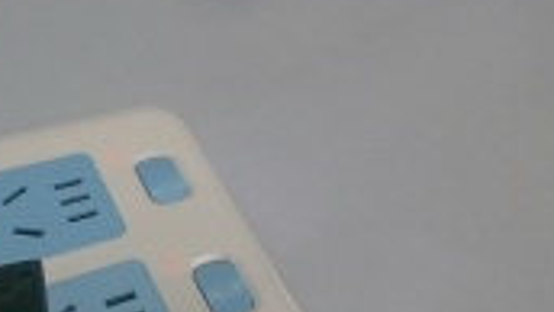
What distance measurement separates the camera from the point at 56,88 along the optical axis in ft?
0.890

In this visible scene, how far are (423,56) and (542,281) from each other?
0.126 metres

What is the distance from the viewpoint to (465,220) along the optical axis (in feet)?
0.823

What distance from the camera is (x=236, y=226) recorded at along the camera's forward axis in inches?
7.89

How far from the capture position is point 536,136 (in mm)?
291

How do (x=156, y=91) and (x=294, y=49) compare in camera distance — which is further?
(x=294, y=49)

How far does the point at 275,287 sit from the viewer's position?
186 mm

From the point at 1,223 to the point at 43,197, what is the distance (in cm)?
1.3

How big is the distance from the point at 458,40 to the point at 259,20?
9.5cm

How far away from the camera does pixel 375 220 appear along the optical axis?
245 mm

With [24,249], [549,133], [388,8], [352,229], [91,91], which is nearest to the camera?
[24,249]

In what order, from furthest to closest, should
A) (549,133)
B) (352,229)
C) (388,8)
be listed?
(388,8)
(549,133)
(352,229)

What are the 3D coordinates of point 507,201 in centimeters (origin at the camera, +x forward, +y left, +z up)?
(26.1, -8.8, -1.7)

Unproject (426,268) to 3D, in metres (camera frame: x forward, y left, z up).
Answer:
(0.232, -0.051, -0.038)

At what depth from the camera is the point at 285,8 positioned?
0.332m

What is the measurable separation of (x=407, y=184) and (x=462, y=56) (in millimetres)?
94

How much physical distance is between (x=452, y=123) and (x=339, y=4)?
0.088 m

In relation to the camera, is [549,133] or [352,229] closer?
[352,229]

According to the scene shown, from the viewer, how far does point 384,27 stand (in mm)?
333

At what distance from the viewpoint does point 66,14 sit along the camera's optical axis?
30.4 centimetres

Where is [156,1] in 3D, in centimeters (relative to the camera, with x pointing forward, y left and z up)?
(32.1, 5.2, 6.7)

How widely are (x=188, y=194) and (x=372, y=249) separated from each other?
0.068m
